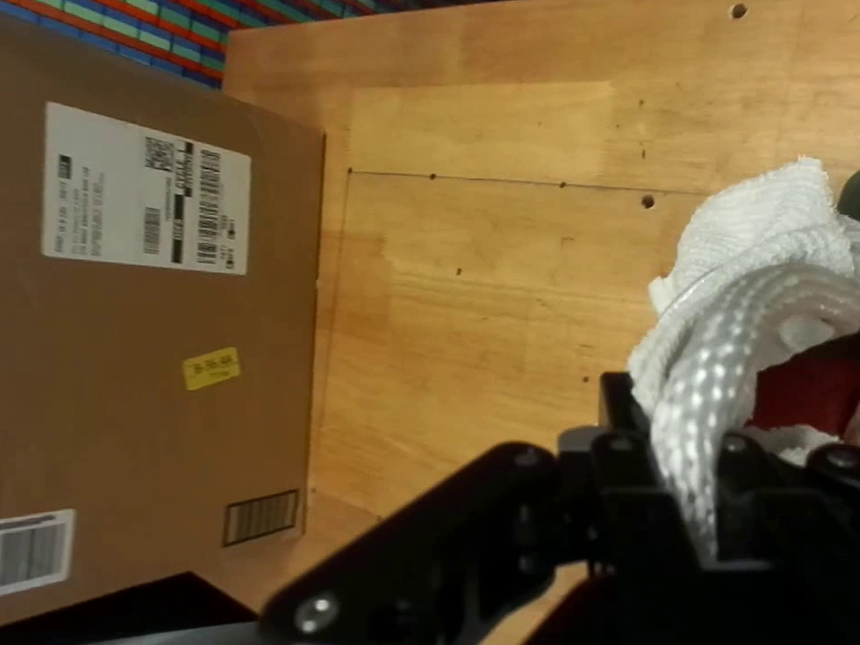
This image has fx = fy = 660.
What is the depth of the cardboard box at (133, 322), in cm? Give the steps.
Real size ~ 39.1 cm
Endpoints: (133, 63), (133, 584)
Size in pixels = 584 - 63 = 521 px
Distance = focal length * real size / size in pixels = 660 * 39.1 / 521 = 49.5 cm
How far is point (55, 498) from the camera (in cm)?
45.3
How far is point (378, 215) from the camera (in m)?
0.60
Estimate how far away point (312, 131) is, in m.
0.62
